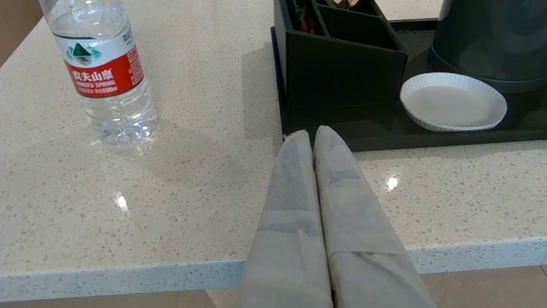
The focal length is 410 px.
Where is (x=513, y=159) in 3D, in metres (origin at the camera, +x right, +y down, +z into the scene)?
(0.222, 0.006, 0.379)

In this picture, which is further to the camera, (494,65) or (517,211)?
(494,65)

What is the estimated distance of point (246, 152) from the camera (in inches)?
15.66

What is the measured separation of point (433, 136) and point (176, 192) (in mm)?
241

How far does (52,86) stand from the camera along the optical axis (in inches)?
19.96

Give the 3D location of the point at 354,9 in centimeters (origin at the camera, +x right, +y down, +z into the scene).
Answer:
(10.1, -17.9, 51.6)

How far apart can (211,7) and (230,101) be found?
0.894 ft

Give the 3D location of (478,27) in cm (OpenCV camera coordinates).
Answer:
(21.3, -13.1, 43.0)

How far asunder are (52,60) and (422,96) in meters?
0.475

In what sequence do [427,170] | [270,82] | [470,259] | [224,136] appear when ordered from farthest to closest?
[270,82]
[224,136]
[427,170]
[470,259]

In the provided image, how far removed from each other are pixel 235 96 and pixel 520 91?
31.4cm

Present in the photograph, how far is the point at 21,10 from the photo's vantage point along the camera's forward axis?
250.0 cm

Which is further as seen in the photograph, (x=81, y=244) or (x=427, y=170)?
(x=427, y=170)

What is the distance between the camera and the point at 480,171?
0.370 metres

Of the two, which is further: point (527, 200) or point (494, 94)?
point (494, 94)

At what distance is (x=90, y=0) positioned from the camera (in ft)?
1.053

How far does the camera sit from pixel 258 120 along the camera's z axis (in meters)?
0.436

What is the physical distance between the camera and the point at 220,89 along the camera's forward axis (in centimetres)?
48.3

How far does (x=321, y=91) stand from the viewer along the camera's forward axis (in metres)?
0.420

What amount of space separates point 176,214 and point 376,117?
221mm

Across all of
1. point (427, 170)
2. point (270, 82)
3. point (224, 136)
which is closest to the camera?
point (427, 170)

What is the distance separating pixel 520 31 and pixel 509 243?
0.738ft

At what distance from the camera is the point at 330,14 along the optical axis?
1.490 ft
